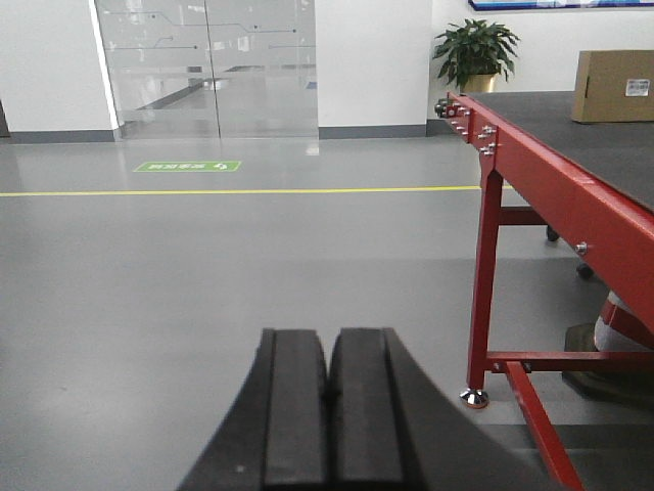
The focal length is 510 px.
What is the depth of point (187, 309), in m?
1.861
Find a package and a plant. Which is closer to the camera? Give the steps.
Package: at (614, 89), depth: about 109.6 cm
Plant: at (477, 48), depth: about 388.7 cm
Compare the depths: 109.6 < 388.7
Answer: package
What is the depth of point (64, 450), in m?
1.279
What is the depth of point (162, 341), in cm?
168.6
